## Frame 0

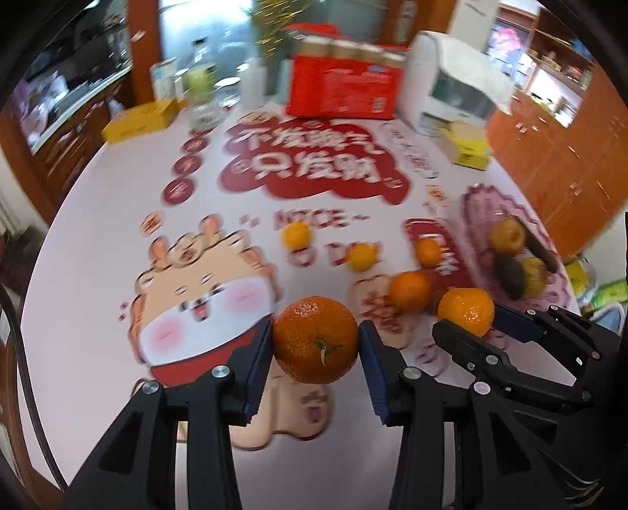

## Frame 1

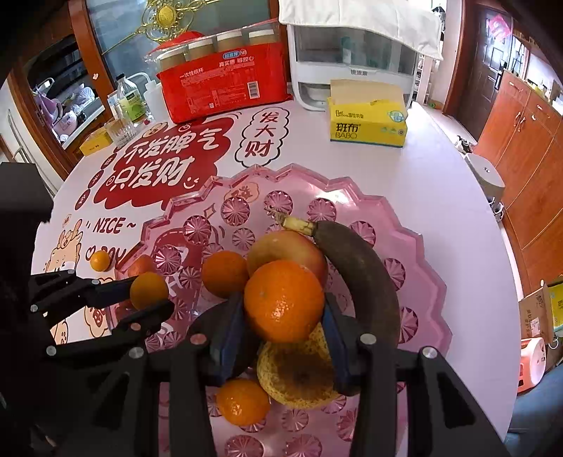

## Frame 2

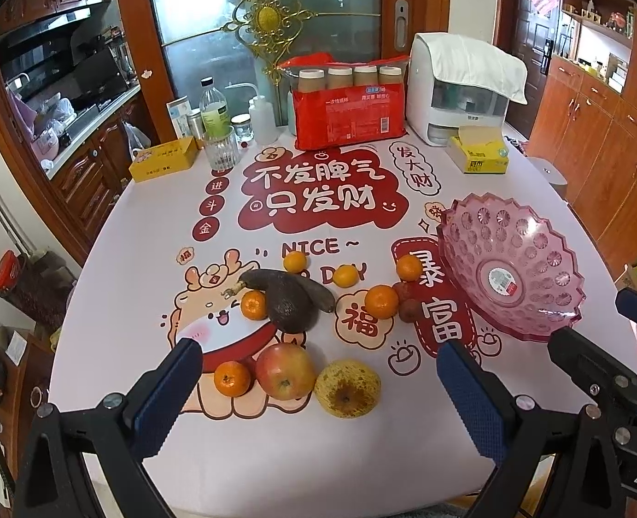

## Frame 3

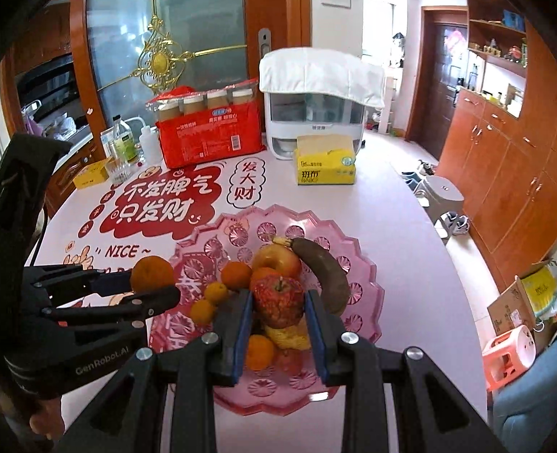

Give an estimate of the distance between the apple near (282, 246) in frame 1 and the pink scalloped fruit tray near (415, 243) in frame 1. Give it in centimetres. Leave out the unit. 10.5
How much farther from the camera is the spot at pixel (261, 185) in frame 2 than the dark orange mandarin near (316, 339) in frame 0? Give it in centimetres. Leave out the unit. 46.9
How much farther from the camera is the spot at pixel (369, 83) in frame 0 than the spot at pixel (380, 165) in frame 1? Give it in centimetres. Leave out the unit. 12.6
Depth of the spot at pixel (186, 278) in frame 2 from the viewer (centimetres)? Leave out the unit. 42.8
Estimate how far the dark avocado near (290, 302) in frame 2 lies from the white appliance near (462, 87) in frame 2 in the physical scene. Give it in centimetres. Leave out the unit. 60.7
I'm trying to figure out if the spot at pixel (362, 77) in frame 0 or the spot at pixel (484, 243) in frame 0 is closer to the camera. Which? spot at pixel (484, 243) in frame 0
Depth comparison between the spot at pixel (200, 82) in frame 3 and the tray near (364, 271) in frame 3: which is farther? spot at pixel (200, 82) in frame 3
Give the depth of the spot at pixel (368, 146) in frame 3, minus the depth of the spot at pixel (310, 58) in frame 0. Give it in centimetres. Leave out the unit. 30.5
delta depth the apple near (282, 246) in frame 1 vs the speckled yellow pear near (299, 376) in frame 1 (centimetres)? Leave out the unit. 4.1
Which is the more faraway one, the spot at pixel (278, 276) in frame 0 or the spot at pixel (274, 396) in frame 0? spot at pixel (278, 276) in frame 0
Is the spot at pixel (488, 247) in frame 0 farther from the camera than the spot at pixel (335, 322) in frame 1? Yes
